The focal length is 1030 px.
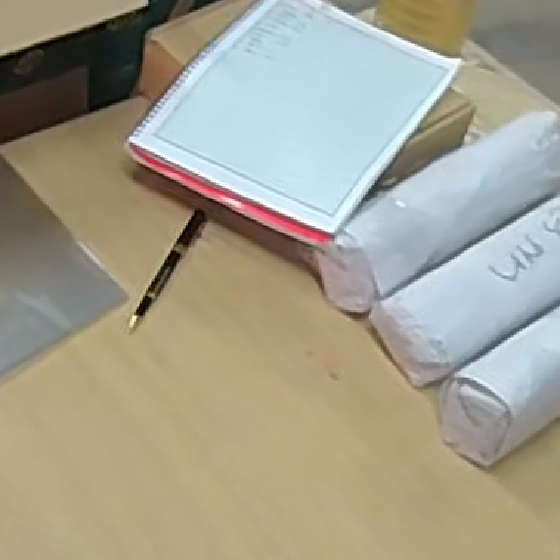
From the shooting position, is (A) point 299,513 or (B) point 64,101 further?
(B) point 64,101

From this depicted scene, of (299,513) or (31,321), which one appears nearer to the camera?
(299,513)

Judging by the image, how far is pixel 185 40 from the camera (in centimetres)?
112.2

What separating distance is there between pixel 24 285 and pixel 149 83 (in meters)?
0.307

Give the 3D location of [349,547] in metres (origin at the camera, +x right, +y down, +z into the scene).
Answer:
(0.052, 0.201, 0.801)

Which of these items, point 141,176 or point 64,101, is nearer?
point 141,176

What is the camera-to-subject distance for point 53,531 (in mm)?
786

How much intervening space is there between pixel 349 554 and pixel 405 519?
0.056m

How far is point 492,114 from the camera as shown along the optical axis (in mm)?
1196

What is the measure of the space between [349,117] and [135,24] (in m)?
0.324

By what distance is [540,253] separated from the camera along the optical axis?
966 mm

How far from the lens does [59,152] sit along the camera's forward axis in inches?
42.93

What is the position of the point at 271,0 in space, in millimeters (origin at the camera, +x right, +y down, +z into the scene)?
(-10, -317, 1147)

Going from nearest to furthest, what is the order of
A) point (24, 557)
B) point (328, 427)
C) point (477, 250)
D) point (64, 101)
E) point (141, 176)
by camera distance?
point (24, 557) < point (328, 427) < point (477, 250) < point (141, 176) < point (64, 101)

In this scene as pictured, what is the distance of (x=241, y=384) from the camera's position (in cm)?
89.5

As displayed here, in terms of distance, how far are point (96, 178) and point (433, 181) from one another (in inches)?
13.70

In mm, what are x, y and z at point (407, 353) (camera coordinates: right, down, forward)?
(110, 64, 911)

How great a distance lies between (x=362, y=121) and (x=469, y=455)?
14.10 inches

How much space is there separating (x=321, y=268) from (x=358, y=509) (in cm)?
23.2

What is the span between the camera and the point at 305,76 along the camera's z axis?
1.069 meters

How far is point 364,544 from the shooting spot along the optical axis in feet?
2.639

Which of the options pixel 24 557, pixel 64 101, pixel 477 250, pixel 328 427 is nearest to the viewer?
pixel 24 557

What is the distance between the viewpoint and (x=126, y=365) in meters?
0.892
